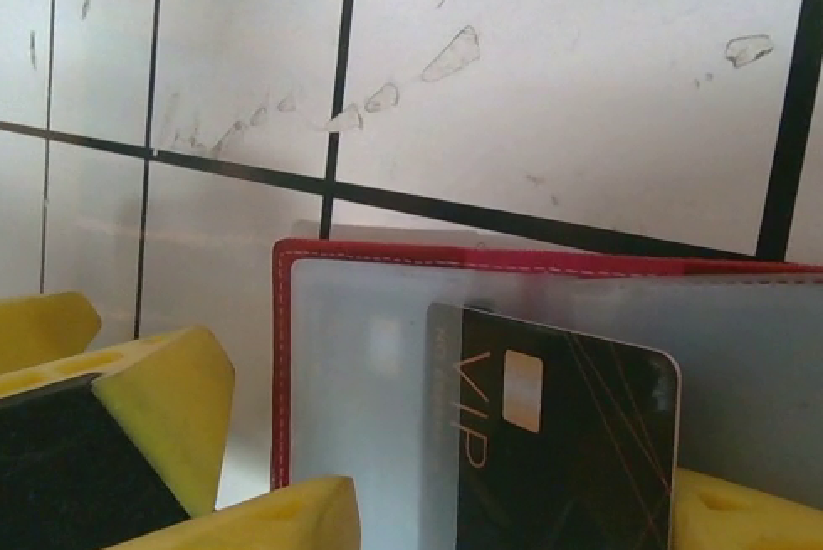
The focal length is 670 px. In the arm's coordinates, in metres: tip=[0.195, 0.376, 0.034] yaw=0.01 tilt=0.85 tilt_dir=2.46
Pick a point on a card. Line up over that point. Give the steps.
Card: at (560, 416)
Where the gripper would land: (544, 489)
Error right in the picture: about 0.004 m
Error up in the picture: about 0.012 m
Picture right, in the arm's axes = (cos(yaw), sin(yaw)) = (cos(0.01), sin(0.01)) = (1.000, 0.010)
Picture up, in the arm's axes = (-sin(yaw), cos(yaw)) = (-0.010, 1.000)
Move = error right * picture right + error up * picture up = 0.004 * (1.000, 0.010) + 0.012 * (-0.010, 1.000) = (0.004, 0.012) m
Target = tip + move = (0.195, 0.376) + (0.004, 0.012) = (0.199, 0.388) m
Length of the move = sqrt(0.004^2 + 0.012^2) = 0.013 m
Lined up before the move (within 0.02 m)? 0.013 < 0.02, so yes
